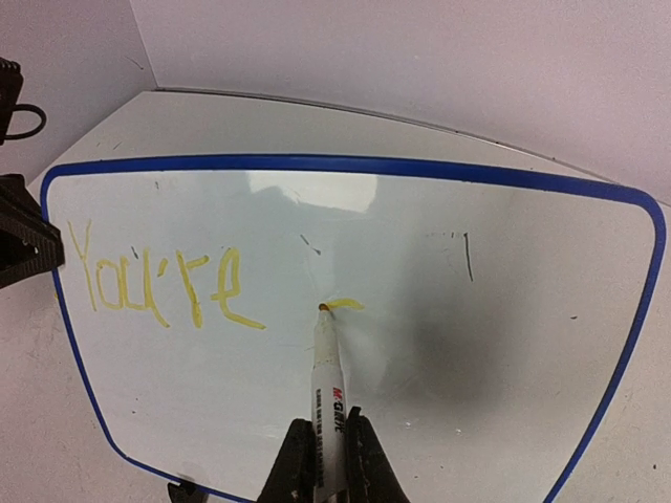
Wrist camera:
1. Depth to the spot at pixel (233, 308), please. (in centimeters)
14.7 centimeters.
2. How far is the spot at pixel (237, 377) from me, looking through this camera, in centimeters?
16.0 centimeters.
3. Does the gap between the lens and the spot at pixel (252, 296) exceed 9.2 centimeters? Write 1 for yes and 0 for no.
1
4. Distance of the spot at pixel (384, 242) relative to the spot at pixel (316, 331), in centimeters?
4.0 centimeters.
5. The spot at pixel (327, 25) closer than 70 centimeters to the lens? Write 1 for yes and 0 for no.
1
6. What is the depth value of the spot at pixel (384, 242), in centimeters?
12.3 centimeters.
